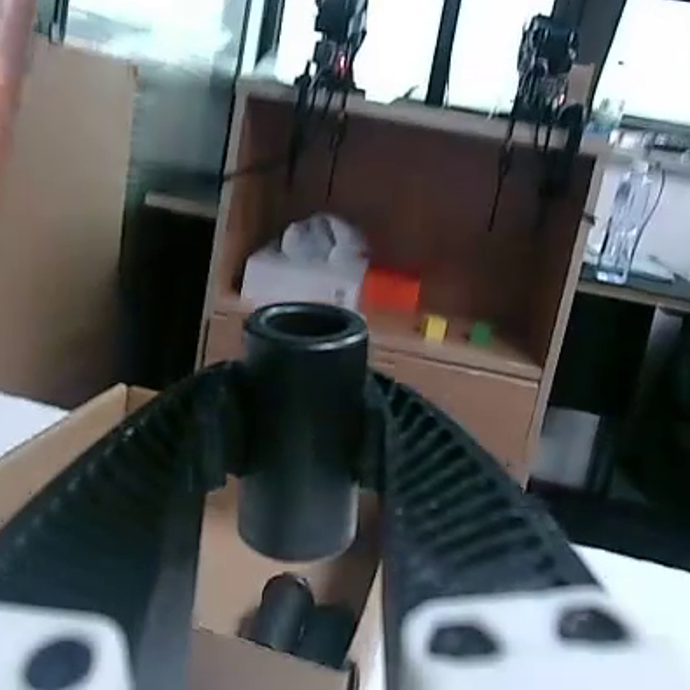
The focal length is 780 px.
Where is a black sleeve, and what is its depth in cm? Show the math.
Position in the image: (304, 437)
Opposite edges: (297, 562), (307, 303)
Span in pixels = √((307 - 297)² + (562 - 303)²) = 259 px
Physical span ≈ 4.4 cm
Distance from the camera = focal length · physical span / span in pixels = 780 · 4.4 / 259 = 13.3 cm
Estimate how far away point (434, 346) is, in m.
1.53
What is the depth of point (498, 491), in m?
0.10
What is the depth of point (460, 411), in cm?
150.6
